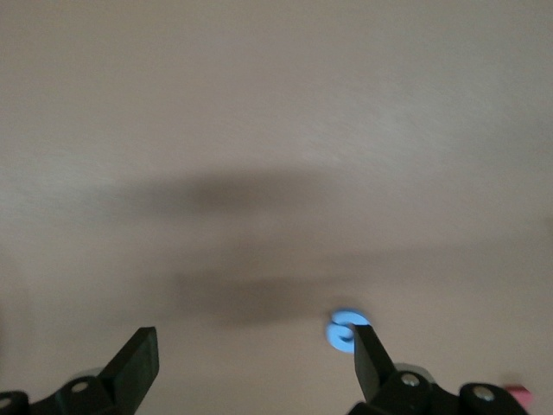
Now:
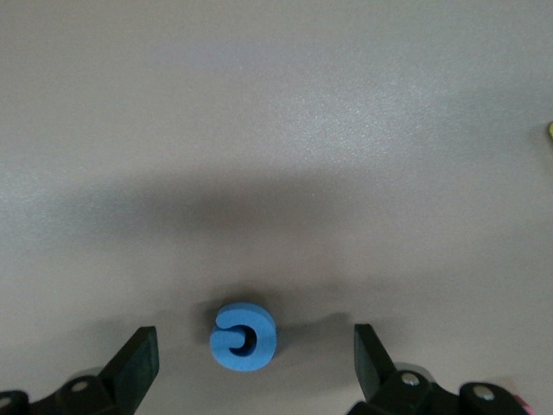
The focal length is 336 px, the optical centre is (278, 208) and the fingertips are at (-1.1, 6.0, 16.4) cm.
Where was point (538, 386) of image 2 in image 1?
[542, 376]
